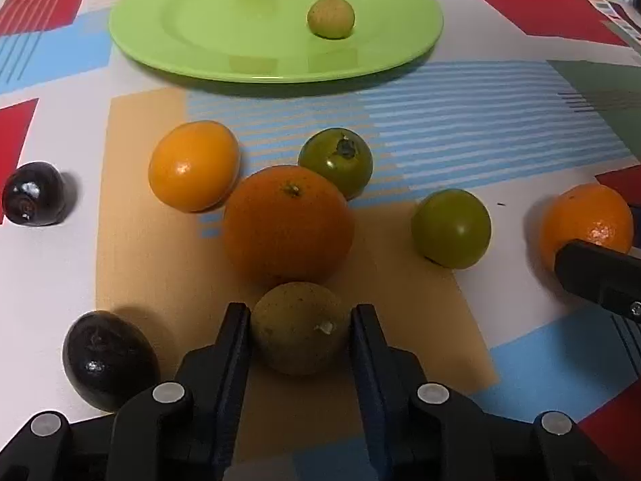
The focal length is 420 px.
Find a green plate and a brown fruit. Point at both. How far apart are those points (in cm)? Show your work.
Green plate: pixel (184, 36), depth ≈ 23.0 cm
Brown fruit: pixel (300, 334), depth ≈ 10.3 cm
Offset in the image plane ≈ 15.5 cm
Depth offset = 23.0 − 10.3 = 12.7 cm
Total distance = √(offset in the image plane² + depth offset²) = √(15.5² + 12.7²) = 20.0 cm
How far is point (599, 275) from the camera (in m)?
0.105
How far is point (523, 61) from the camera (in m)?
0.248
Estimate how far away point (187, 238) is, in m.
0.148
